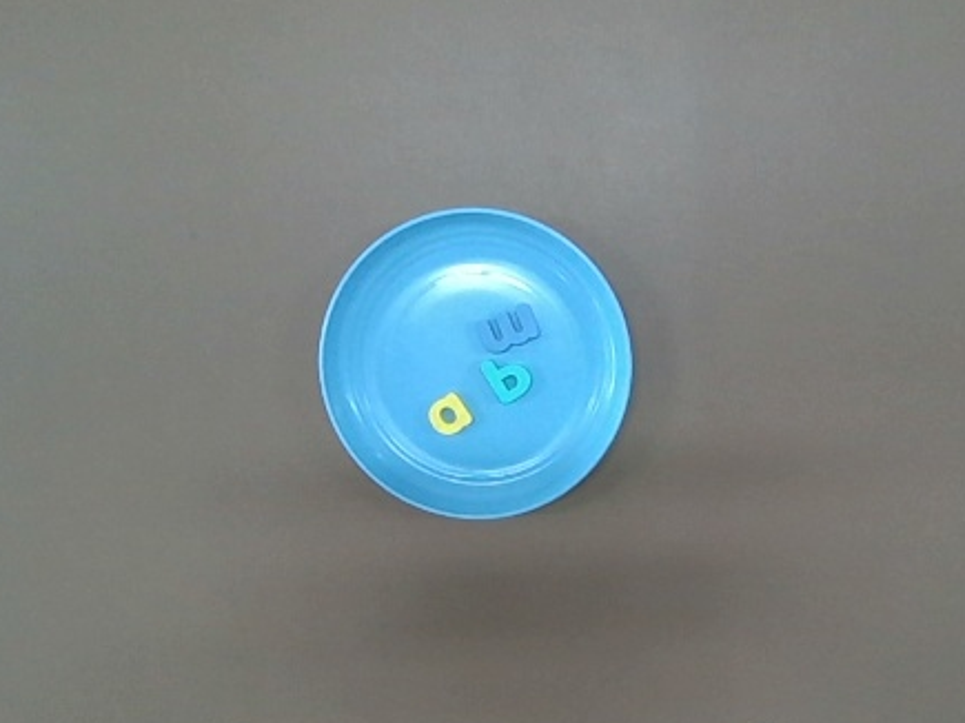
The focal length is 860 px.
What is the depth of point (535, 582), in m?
0.59
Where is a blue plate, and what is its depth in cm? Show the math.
Position in the image: (475, 342)
Endpoints: (365, 253), (586, 474)
Span in pixels = √((586 − 365)² + (474 − 253)²) = 313 px
Actual span ≈ 19.7 cm
Distance = focal length × actual span ÷ span in pixels = 860 × 19.7 ÷ 313 = 54.1 cm
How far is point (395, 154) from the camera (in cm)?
54.3
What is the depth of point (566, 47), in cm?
53.2
